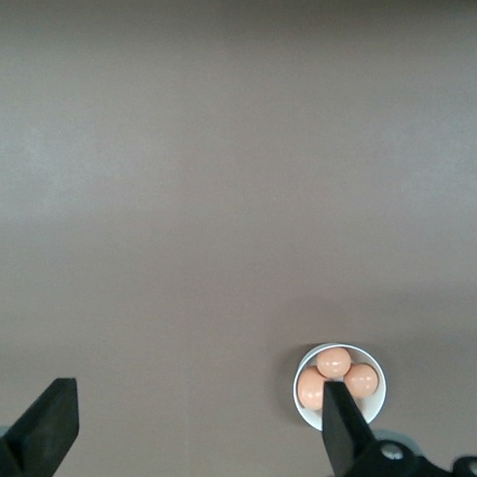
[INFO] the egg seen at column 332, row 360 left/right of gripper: right
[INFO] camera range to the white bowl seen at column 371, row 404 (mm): 537
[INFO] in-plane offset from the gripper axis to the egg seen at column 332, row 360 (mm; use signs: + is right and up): [142, -136]
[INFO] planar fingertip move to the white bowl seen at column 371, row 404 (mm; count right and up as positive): [195, -197]
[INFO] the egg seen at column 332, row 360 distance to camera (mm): 525
